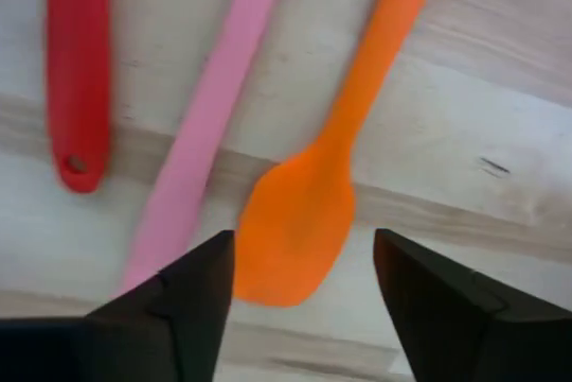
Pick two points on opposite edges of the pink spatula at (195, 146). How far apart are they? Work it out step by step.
Real span ≈ 1.4 cm
Edges: (174, 139), (215, 153)
Span in the image = √((215 - 174)² + (153 - 139)²) = 43 px
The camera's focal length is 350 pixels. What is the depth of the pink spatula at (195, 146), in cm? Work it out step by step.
Distance = focal length · real span / span in the image = 350 · 1.4 / 43 = 11.4 cm
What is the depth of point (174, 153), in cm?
11.1
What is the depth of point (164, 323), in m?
0.057
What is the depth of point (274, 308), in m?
0.141
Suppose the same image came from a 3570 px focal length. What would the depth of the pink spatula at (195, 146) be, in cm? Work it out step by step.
Distance = focal length · real span / span in the image = 3570 · 1.4 / 43 = 116.2 cm
